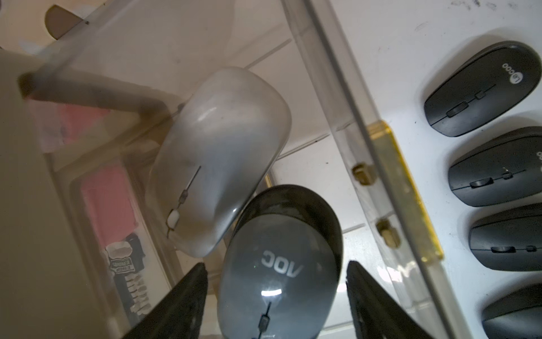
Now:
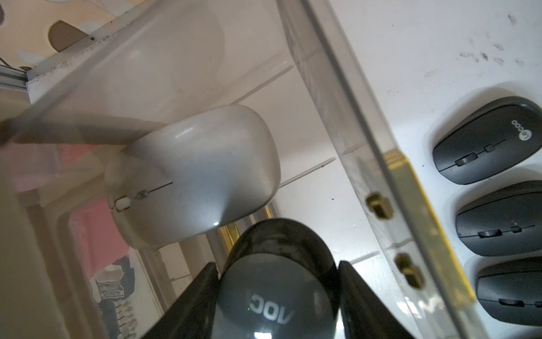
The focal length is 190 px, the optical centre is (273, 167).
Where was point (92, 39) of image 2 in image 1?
[87, 23]
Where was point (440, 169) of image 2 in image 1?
[432, 123]
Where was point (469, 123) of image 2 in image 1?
[459, 73]
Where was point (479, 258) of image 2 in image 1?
[472, 210]
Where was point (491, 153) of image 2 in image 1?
[482, 100]
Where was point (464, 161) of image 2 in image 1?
[455, 111]
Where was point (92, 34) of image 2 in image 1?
[86, 18]
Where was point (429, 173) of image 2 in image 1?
[421, 129]
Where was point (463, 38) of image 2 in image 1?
out of view
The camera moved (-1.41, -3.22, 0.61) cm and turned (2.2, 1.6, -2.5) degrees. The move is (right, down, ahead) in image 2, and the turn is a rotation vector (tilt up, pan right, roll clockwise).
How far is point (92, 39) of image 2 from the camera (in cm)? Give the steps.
Same point in image 1: (87, 23)
Lens distortion: small, but non-square pixels can throw off triangulation
Depth: about 34.6 cm
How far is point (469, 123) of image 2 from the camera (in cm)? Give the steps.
Same point in image 1: (459, 73)
Lens distortion: small, but non-square pixels can throw off triangulation
Depth: about 19.8 cm
